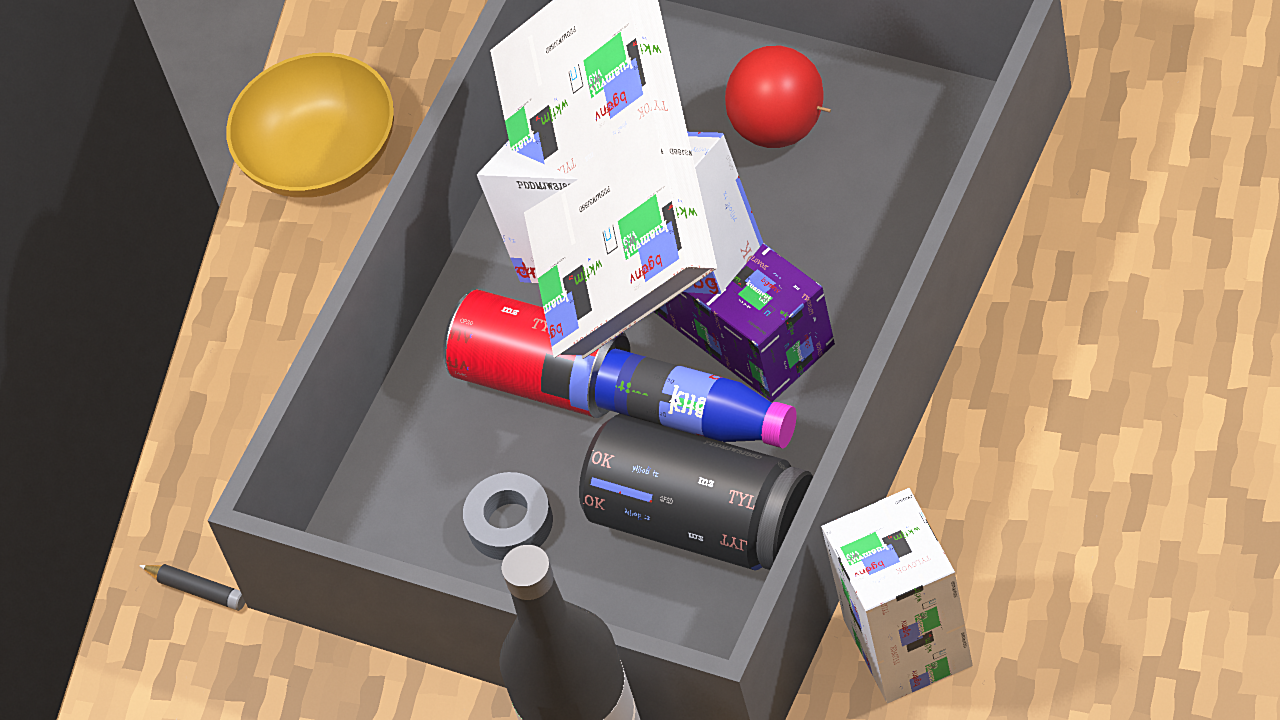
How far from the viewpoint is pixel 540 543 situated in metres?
3.03

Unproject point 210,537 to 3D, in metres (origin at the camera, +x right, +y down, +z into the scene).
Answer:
(-0.309, 0.128, 3.087)

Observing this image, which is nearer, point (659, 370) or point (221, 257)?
point (659, 370)

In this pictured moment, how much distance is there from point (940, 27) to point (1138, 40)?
15.4 centimetres

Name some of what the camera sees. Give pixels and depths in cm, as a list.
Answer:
- bowl [311, 124]: 327.5 cm
- book [621, 157]: 294.9 cm

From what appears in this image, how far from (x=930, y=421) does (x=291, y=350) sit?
481 millimetres

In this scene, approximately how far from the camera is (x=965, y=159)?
9.896 ft

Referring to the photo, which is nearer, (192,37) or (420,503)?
(420,503)

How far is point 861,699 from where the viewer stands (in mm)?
2929

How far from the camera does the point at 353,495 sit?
3.08m

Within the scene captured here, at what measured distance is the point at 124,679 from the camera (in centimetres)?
303.2

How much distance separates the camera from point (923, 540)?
2.84 meters

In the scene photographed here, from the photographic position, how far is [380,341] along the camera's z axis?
311.0 cm

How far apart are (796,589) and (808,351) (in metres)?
0.25

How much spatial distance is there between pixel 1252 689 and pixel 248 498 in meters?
0.70

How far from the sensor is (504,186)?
9.956 ft

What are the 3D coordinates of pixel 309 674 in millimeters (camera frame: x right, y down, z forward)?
(-232, 220, 3010)

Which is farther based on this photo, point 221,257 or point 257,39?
point 257,39
